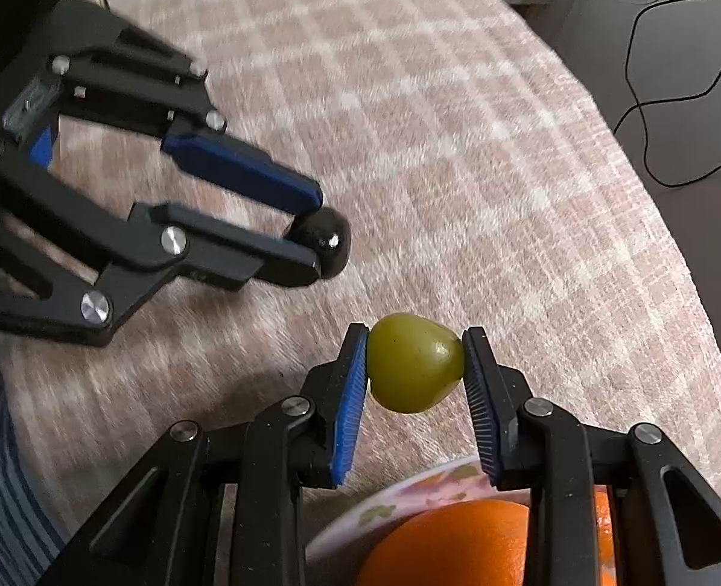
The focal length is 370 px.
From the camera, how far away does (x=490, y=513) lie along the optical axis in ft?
0.328

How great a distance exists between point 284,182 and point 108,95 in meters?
0.072

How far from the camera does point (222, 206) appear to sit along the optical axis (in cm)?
17.2

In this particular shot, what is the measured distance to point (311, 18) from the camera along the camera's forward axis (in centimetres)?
20.5

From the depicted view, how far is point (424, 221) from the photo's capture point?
0.178m

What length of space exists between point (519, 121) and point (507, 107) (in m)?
0.012

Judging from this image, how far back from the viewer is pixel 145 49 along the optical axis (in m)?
0.099

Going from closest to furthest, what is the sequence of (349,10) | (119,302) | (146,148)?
(119,302)
(146,148)
(349,10)

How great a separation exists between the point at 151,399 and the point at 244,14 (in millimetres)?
251

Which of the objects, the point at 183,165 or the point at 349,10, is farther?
the point at 349,10

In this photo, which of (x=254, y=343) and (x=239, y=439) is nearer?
(x=239, y=439)

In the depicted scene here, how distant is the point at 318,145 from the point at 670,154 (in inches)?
19.25

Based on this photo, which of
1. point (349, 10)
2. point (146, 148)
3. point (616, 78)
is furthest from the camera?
point (616, 78)

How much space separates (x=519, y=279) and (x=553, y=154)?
0.088 meters

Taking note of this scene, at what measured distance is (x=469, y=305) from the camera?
0.561ft

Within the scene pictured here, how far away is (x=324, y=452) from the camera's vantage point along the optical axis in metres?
0.077

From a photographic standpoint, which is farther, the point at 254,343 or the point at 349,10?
the point at 349,10

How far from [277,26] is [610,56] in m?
0.466

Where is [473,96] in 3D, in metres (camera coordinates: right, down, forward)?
(0.068, -0.120, 0.197)

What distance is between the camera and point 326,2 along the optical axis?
0.687ft

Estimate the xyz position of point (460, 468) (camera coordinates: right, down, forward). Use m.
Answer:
(0.034, 0.065, 0.122)

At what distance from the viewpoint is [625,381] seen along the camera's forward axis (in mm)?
166

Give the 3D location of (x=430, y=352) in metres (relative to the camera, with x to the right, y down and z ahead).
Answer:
(0.021, 0.018, 0.109)
